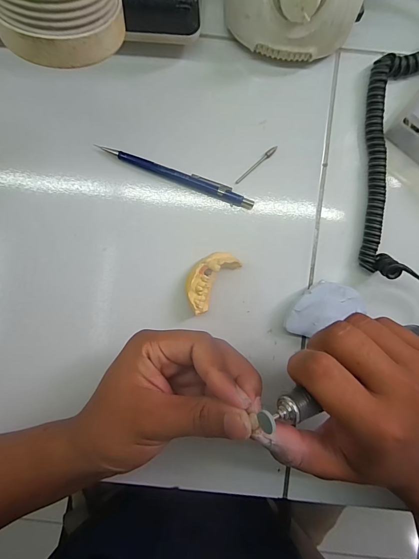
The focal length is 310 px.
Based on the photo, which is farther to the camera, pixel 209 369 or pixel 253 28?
pixel 253 28

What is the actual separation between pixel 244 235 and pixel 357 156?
0.387 feet

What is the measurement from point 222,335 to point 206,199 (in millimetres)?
121

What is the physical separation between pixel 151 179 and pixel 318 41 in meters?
0.168

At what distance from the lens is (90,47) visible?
0.149 meters

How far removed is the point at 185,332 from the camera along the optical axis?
0.187 metres

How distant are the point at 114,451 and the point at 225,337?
13.0 cm

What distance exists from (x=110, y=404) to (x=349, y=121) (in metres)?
0.288

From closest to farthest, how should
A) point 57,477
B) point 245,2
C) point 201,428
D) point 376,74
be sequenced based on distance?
1. point 201,428
2. point 57,477
3. point 245,2
4. point 376,74

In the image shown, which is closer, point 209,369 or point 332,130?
point 209,369

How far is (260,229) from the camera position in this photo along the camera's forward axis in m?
0.270

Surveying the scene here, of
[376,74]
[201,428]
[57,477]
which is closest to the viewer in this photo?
[201,428]

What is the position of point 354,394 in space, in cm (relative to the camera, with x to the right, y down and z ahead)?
(7.4, 5.9, 15.7)

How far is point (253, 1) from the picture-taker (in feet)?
0.720

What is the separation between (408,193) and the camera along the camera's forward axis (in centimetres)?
28.3

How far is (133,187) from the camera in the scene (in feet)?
0.881

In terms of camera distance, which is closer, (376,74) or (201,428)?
(201,428)

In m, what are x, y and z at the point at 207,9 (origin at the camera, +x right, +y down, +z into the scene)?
(-0.002, -0.227, 0.258)

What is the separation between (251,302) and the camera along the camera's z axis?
10.80 inches

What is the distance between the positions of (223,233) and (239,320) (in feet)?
0.259

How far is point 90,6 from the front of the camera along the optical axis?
0.138 metres

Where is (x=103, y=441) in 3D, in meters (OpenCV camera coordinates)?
(-0.061, 0.093, 0.176)

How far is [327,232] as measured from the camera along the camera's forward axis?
0.888 feet
